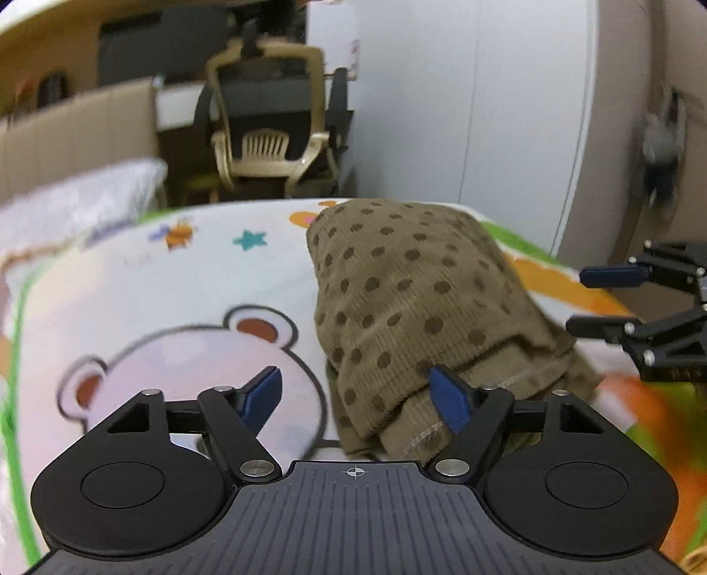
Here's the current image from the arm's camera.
From where this photo was taken, how far away is pixel (332, 172)? Reply in plain English.
The camera is 123.0 centimeters from pixel (332, 172).
depth from camera for pixel (178, 195)
Reply in plain English.
About 139.7 centimeters.
If I drew a straight line from the cartoon-printed play mat @ (176, 274) to pixel (510, 95), how long would it be? Reply in plain English.
Roughly 89.4 centimeters in a straight line.
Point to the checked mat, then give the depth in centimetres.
I'd need a view that shows the checked mat, and this one doesn't.
